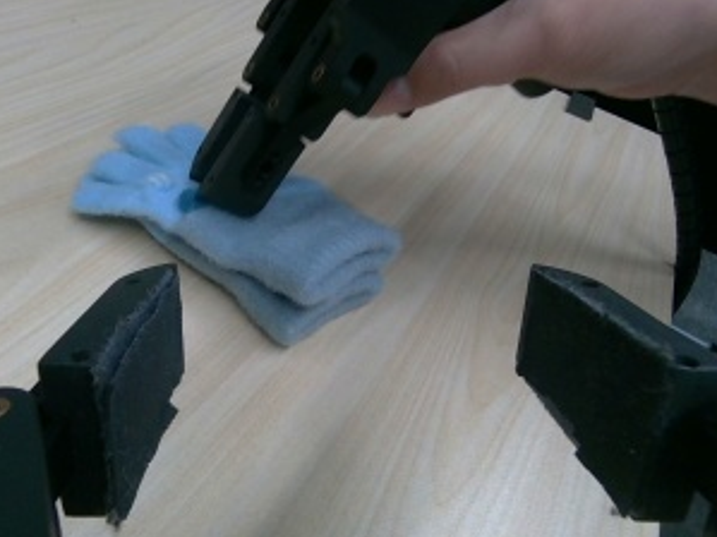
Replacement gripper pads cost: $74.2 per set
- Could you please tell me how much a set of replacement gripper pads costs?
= A set of replacement gripper pads costs $74.2.
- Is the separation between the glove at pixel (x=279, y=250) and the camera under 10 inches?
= Yes.
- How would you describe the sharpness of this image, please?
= Somewhat soft and slightly blurry.
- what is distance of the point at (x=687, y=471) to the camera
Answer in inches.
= 2.9
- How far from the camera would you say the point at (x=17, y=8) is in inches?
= 12.4
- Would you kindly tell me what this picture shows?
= It shows light blue gloves on a pale wooden surface, with a black device and part of a hand above them and two dark gripper jaws in the foreground.
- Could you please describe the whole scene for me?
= A pair of light blue knitted gloves lies stacked on a pale wood-grain surface. A hand reaches in from the upper right with a black gripper-like device, whose tip is over the gloves. Two dark gripper jaws with worn-looking pads frame the lower left and right of the view.
